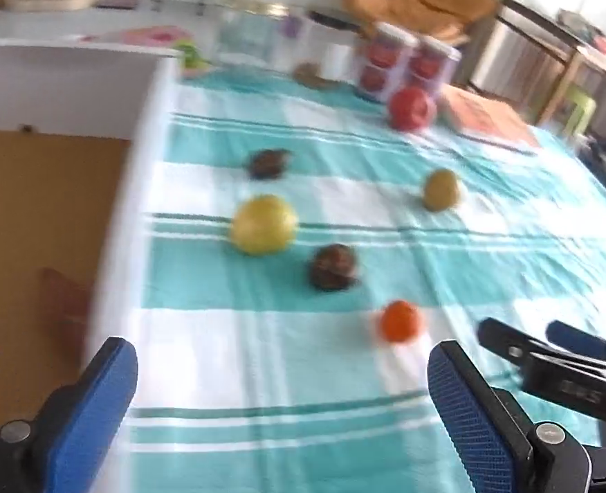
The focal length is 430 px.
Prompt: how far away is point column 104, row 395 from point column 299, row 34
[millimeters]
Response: Approximately 613mm.

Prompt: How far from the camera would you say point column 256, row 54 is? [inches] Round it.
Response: Approximately 22in.

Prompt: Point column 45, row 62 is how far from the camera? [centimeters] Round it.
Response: Approximately 33cm.

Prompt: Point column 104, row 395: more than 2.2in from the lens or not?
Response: Yes.

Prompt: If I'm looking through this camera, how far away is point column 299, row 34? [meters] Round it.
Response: Approximately 0.59m.

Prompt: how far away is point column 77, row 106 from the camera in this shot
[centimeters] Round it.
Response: Approximately 37cm.

